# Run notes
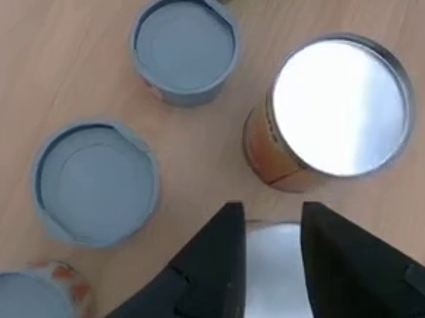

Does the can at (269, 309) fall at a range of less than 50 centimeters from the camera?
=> Yes.
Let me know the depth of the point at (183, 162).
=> It's 30.2 centimeters away.
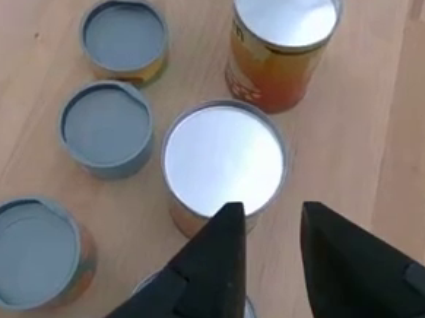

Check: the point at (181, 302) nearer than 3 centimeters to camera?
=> No.
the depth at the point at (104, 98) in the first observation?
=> Close to 30.5 centimeters.
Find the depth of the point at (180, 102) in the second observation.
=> It's 36.9 centimeters away.
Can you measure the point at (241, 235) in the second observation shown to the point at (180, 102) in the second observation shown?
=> approx 28.7 centimeters
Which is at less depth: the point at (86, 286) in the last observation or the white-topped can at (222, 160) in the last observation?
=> The white-topped can at (222, 160) in the last observation, it seems.
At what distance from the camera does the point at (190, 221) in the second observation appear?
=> Somewhere near 26.8 centimeters.
